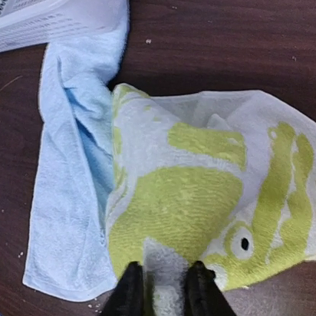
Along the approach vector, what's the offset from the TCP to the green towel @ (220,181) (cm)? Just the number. 2.7
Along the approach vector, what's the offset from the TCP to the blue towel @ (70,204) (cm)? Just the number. 15.0
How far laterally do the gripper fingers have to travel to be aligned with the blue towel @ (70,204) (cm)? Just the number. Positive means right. -10.3
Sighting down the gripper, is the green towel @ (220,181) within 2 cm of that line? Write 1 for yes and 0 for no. 0
